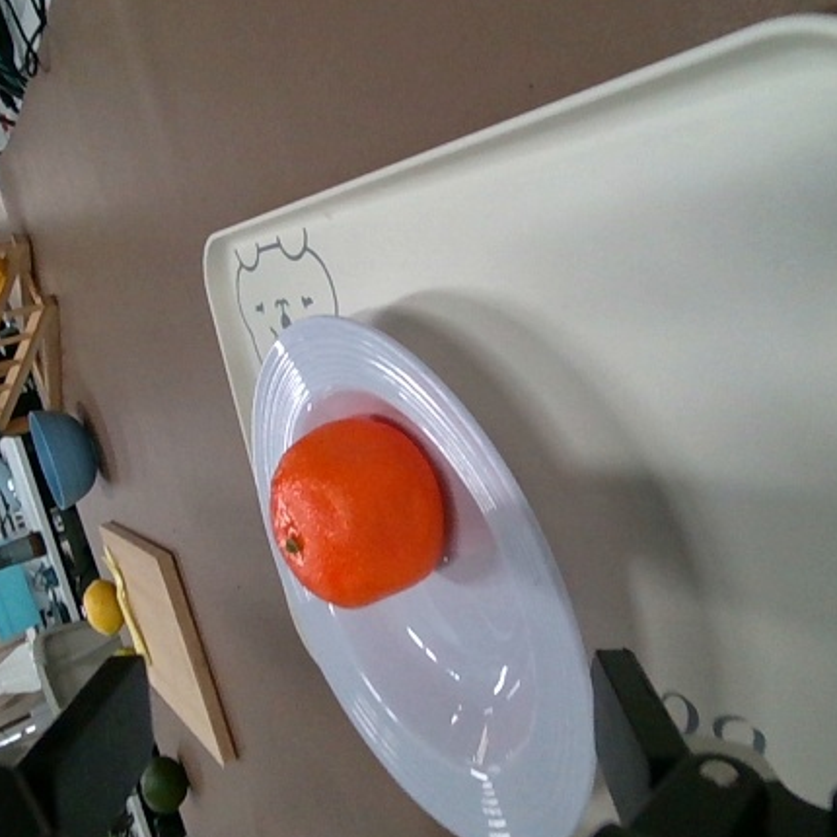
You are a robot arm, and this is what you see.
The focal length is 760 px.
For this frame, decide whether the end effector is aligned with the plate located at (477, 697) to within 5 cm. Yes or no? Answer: no
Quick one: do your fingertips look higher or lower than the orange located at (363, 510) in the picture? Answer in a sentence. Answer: The fingertips are lower in the picture.
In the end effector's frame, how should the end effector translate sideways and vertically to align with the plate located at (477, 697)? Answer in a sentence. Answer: The in-plane displacement from the gripper axis to the plate located at (477, 697) amounts to 3.7 cm to the right and 9.8 cm down.
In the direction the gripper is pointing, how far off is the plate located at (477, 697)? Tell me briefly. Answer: 16.0 cm forward.
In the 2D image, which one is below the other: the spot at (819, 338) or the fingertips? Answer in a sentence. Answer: In the 2D image, the fingertips are below the spot at (819, 338).
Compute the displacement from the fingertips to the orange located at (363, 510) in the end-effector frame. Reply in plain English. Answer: 1.0 cm to the left, 0.3 cm up and 10.7 cm forward to reach the orange located at (363, 510).
